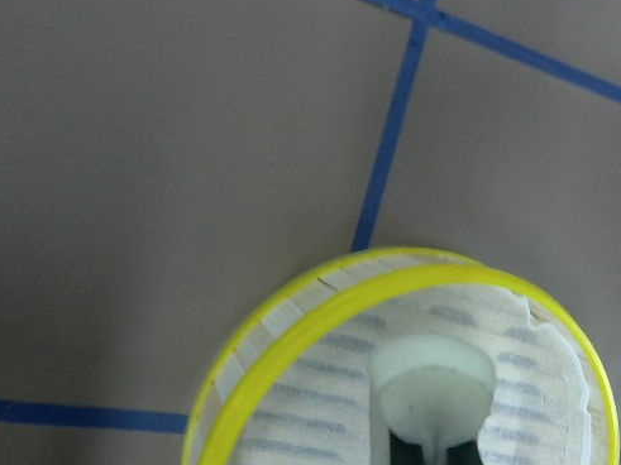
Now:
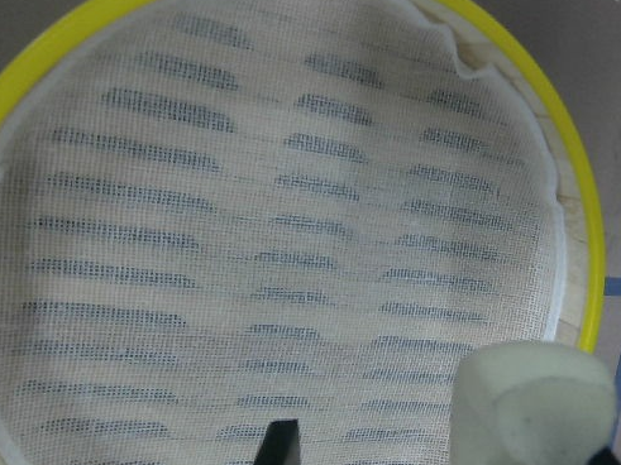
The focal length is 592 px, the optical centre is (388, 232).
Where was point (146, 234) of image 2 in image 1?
[314, 421]
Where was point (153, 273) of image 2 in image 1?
[314, 447]
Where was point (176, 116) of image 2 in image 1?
[346, 345]
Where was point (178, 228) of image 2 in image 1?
[334, 417]
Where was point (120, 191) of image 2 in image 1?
[304, 393]
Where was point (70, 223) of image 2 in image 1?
[271, 414]
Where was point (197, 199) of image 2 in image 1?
[349, 397]
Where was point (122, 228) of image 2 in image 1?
[301, 417]
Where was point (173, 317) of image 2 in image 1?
out of view
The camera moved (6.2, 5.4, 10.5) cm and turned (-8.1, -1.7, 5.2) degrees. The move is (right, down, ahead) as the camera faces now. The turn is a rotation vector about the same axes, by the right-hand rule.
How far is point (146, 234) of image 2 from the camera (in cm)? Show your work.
In image 1: (314, 421)
Lens distortion: small
With the camera's turn undone = (314, 421) rotated by (8.1, 1.7, -5.2) degrees = (347, 337)
Shift in x = 347 − 146 = 201 px
Pixels from centre = 347 − 388 = -41 px
Depth = (focal length × move right − pixels from centre × move ahead) ÷ shift = (592 × 6.2 − (-41) × 10.5) ÷ 201 = (3670.4 − (-430.5)) ÷ 201 = 4100.9 ÷ 201 = 20.4 cm
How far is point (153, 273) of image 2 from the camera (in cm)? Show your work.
In image 1: (314, 447)
Lens distortion: small
With the camera's turn undone = (314, 447) rotated by (8.1, 1.7, -5.2) degrees = (350, 361)
Shift in x = 350 − 153 = 197 px
Pixels from centre = 350 − 388 = -38 px
Depth = (focal length × move right − pixels from centre × move ahead) ÷ shift = (592 × 6.2 − (-38) × 10.5) ÷ 197 = (3670.4 − (-399)) ÷ 197 = 4069.4 ÷ 197 = 20.7 cm
